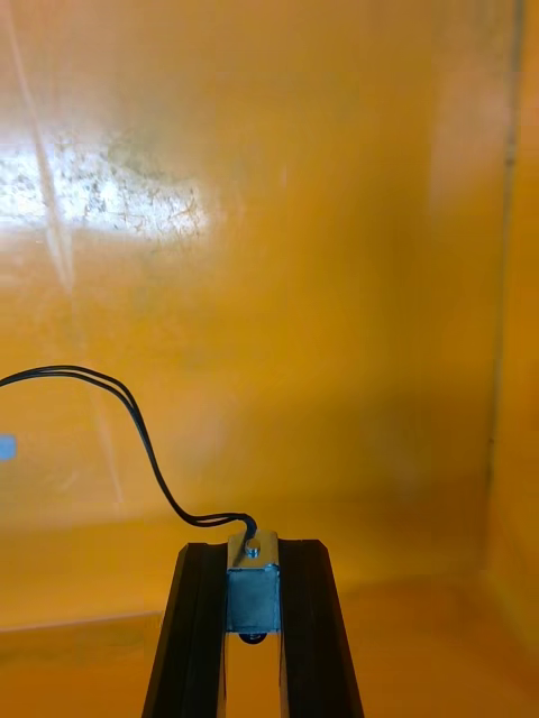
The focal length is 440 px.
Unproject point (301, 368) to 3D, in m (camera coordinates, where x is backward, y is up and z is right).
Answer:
(-0.161, -0.007, 0.016)

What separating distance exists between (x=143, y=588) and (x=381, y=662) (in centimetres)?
10.0

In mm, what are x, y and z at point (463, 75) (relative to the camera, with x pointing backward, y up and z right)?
(-134, 84, 63)

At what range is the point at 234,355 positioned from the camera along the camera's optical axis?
15.8cm

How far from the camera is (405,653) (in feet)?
0.559

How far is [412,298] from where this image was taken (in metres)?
0.155

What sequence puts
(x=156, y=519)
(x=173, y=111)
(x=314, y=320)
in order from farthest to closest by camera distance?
(x=156, y=519) → (x=314, y=320) → (x=173, y=111)

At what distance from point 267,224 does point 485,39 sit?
0.278 ft

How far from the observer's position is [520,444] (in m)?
0.164

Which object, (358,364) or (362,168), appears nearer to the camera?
(362,168)

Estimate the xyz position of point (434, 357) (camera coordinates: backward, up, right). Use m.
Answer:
(-0.162, -0.003, 0.065)

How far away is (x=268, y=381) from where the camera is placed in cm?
16.2

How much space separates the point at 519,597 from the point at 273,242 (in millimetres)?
170

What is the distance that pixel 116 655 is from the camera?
18.2 cm

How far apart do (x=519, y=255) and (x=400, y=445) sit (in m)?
0.081

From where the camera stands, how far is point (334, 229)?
146mm

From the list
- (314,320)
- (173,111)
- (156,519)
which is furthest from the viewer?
(156,519)

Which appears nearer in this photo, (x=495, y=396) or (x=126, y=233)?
(x=126, y=233)

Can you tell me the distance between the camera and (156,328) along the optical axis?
6.03 inches

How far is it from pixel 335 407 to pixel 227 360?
0.045 m

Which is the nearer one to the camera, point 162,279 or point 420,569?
point 162,279

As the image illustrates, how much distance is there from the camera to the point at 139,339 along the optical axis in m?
0.154

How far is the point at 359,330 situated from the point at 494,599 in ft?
0.437
